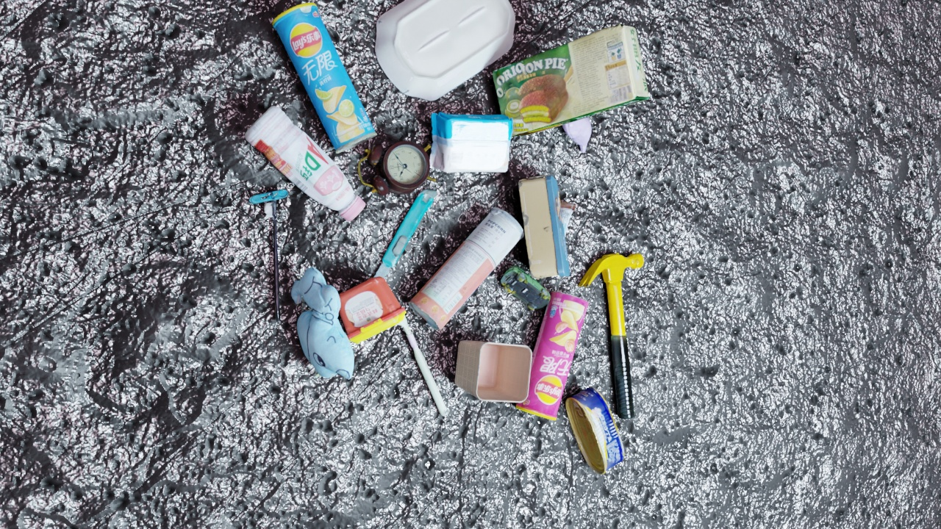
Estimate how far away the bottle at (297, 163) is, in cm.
100.7
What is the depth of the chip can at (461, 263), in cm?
109.6
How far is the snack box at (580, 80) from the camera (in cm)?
107.9
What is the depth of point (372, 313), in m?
0.985
